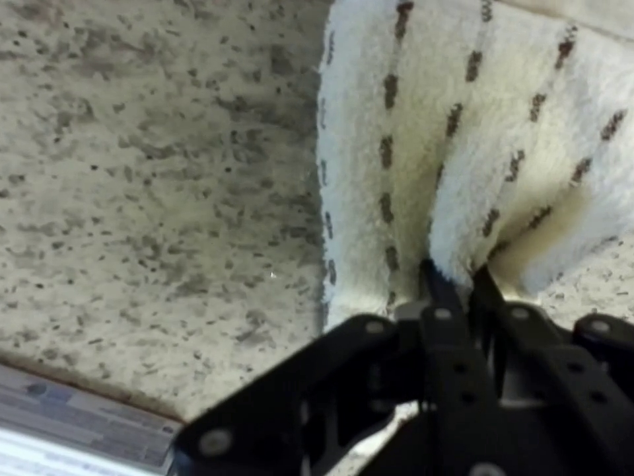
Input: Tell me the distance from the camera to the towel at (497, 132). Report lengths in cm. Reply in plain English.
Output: The towel at (497, 132) appears at a camera distance of 13.4cm.
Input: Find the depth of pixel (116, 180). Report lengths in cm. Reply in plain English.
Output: The camera depth at pixel (116, 180) is 17.3cm.
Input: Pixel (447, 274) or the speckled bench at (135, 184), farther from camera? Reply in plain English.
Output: From the camera's viewpoint, the farther of pixel (447, 274) and the speckled bench at (135, 184) is the speckled bench at (135, 184).
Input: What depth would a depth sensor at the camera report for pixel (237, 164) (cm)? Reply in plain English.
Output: The image puts pixel (237, 164) at a depth of 17.2cm.
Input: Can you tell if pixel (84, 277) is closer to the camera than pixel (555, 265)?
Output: no
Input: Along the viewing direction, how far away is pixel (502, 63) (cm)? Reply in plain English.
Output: The camera sees pixel (502, 63) at a depth of 12.8cm.
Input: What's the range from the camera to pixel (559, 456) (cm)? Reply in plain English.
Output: The depth of pixel (559, 456) is 8.0cm.
